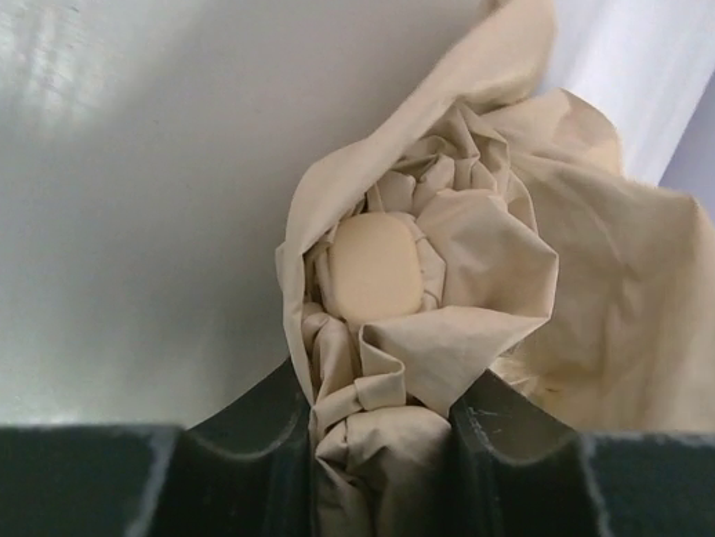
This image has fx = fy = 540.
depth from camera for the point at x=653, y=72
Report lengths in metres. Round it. It's about 0.38 m away.
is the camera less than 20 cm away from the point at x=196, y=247 yes
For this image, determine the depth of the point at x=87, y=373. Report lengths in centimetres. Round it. The point at x=87, y=373 sits about 11 cm away.
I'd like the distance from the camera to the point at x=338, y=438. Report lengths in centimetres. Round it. Estimated at 8 cm.
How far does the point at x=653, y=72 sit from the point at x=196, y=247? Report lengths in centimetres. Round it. That's roughly 39 cm.
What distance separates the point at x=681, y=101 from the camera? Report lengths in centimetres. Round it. It's 54 cm away.
